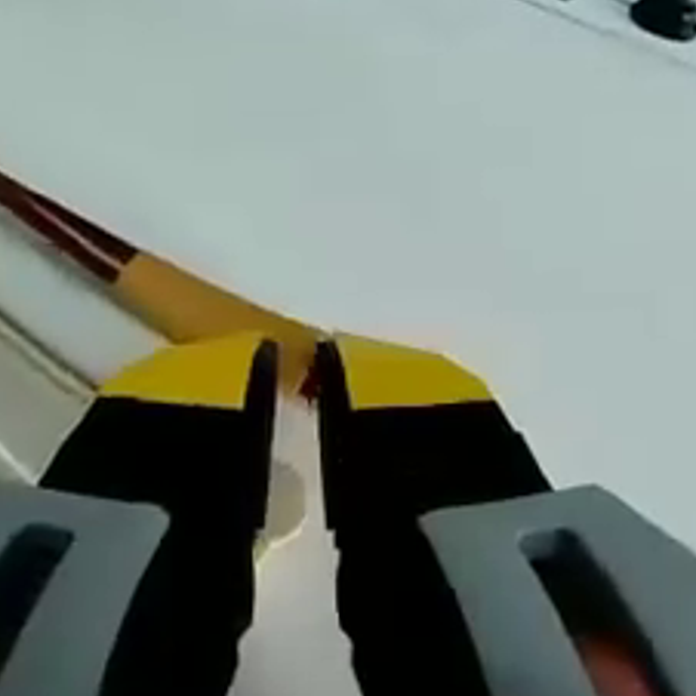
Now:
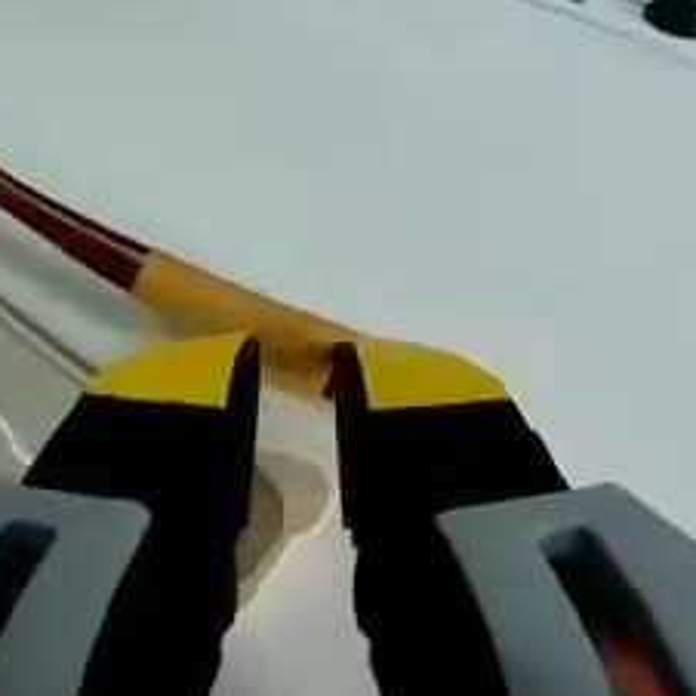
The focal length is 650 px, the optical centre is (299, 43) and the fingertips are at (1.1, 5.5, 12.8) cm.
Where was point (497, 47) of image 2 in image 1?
[485, 43]
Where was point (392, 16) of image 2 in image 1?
[375, 8]
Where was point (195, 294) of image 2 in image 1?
[173, 289]
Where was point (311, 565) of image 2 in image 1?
[292, 566]
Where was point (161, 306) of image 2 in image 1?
[143, 305]
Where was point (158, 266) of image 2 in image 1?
[142, 265]
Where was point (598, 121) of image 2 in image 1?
[582, 121]
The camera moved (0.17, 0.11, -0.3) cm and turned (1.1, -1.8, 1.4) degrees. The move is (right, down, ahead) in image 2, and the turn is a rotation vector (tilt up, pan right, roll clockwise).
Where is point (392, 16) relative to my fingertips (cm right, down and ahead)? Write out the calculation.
Same point in image 1: (375, 8)
Lens distortion: small
Without the rotation = (375, 8) rotated by (-1.1, 1.8, -1.4) degrees = (395, 18)
Disparity in x = 395 − 392 = 3 px, too small to triangulate
Depth by eye ≈ 28.8 cm
Right of the camera = (x − centre x) × depth ÷ focal length = (392 − 299) × 28.8 ÷ 650 = 4.1 cm
Down from the camera = (y − centre y) × depth ÷ focal length = (16 − 43) × 28.8 ÷ 650 = -1.2 cm
From the fingertips = (right, down, depth) − fingertips = (4.1, -1.2, 28.8) − (1.1, 5.5, 12.8) = (3.0, -6.7, 16.0) cm
Would closing now pinch that exact spot? no
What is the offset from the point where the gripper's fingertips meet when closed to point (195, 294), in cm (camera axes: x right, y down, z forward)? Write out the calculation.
Same point in image 1: (173, 289)
Lens distortion: large, but it has little effect on this depth
Without the rotation = (173, 289) rotated by (-1.1, 1.8, -1.4) degrees = (199, 305)
Disparity in y = 305 − 294 = 11 px
Pixels from centre = 305 − 43 = 262 px
Depth = (focal length × move down − pixels from centre × move ahead) ÷ disparity = (650 × 0.11 − 262 × (-0.3)) ÷ 11 = (71.5 − (-78.6)) ÷ 11 = 150.1 ÷ 11 = 13.6 cm
Right of the camera ≈ -2.3 cm
Down from the camera ≈ 5.6 cm
From the fingertips = (right, down, depth) − fingertips = (-2.3, 5.6, 13.6) − (1.1, 5.5, 12.8) = (-3.4, 0.1, 0.8) cm
Would closing now pinch that exact spot? maybe
